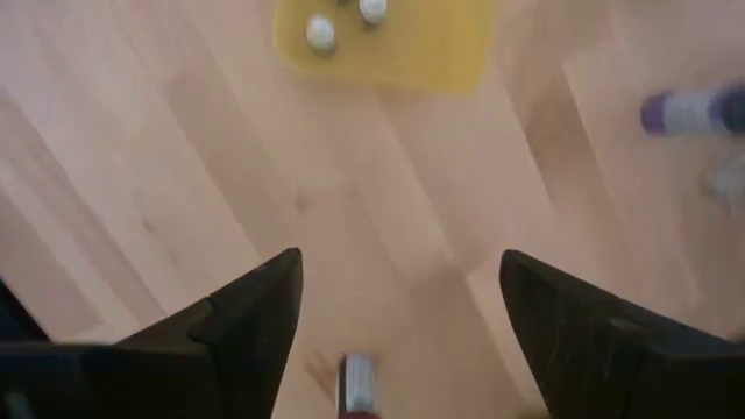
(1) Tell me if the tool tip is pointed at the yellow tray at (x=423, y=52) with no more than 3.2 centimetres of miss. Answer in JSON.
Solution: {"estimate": false}
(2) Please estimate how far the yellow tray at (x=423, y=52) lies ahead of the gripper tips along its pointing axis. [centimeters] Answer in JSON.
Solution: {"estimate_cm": 20.7}
